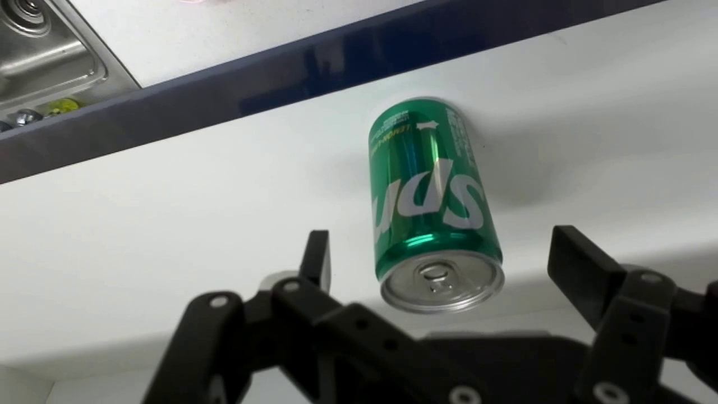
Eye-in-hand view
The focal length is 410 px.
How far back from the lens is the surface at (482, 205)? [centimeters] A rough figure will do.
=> 19 cm from the camera.
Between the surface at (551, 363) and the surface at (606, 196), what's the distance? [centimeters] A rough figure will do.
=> Around 25 cm.
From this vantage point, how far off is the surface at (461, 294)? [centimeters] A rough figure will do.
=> The depth is 19 cm.
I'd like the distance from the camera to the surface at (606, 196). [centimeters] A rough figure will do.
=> It's about 29 cm away.
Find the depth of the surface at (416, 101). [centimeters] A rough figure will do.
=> Maybe 23 cm.
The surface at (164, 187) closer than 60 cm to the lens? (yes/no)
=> Yes.
